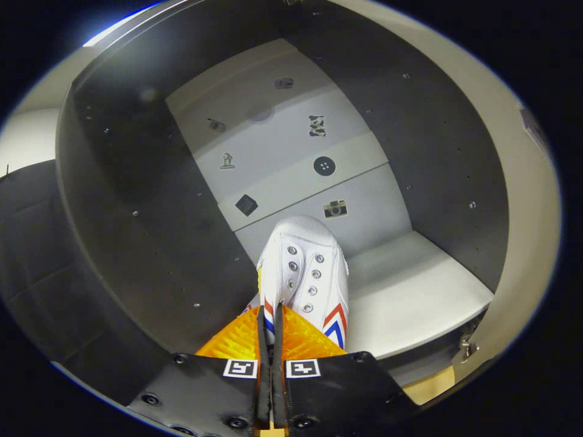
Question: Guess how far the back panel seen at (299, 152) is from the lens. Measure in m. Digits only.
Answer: 0.343

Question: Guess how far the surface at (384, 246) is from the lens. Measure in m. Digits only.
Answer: 0.339

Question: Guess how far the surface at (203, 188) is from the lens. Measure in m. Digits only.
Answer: 0.358

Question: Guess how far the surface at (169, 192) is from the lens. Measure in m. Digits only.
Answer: 0.263

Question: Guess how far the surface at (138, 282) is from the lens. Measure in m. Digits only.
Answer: 0.152

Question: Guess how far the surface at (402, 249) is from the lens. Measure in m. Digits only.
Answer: 0.301

